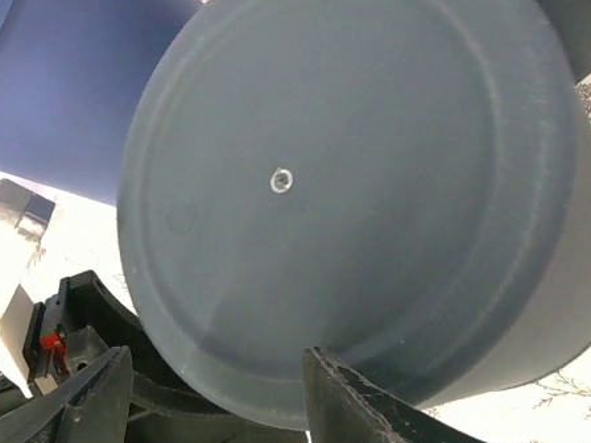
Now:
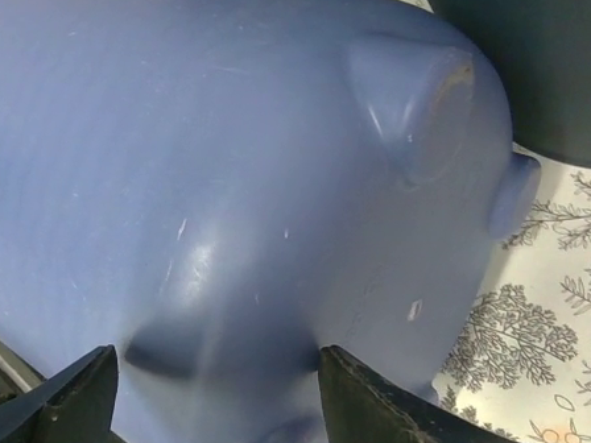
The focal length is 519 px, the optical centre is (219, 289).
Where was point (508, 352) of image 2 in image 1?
out of view
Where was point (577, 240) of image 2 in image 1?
out of view
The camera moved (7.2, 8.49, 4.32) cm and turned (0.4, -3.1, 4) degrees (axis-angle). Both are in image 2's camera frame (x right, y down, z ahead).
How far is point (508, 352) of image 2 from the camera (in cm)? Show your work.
In image 1: out of view, so can't triangulate
Depth by eye ≈ 26.2 cm
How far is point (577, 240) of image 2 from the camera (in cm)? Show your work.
In image 1: out of view, so can't triangulate
Depth by eye ≈ 24.9 cm
